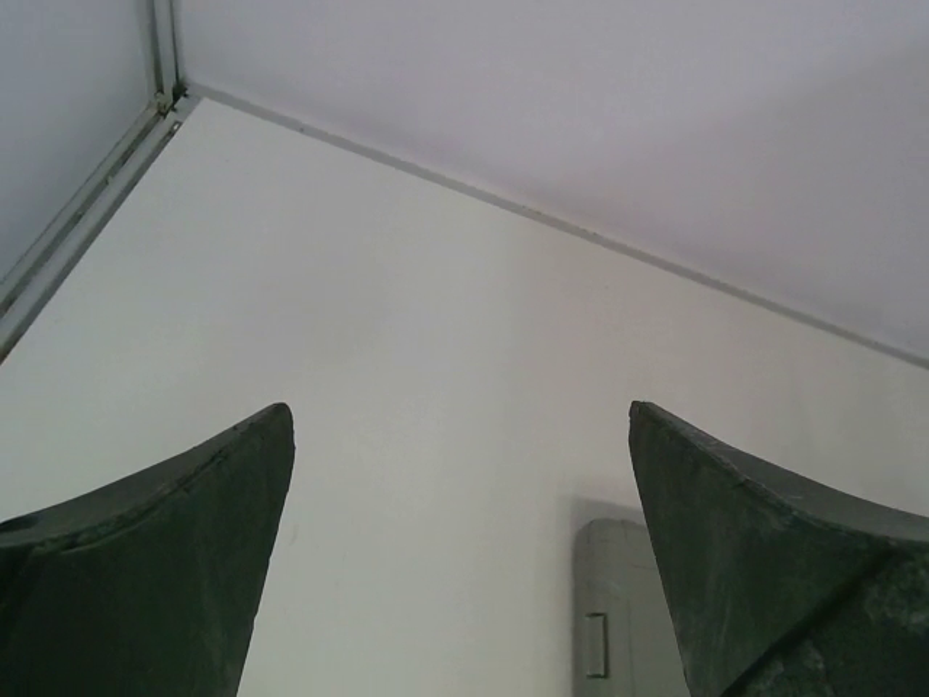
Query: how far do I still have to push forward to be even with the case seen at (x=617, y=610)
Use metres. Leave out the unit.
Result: 0.04
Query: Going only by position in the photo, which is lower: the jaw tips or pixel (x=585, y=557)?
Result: pixel (x=585, y=557)
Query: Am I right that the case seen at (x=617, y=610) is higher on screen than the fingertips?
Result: no
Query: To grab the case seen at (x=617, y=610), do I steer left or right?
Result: right
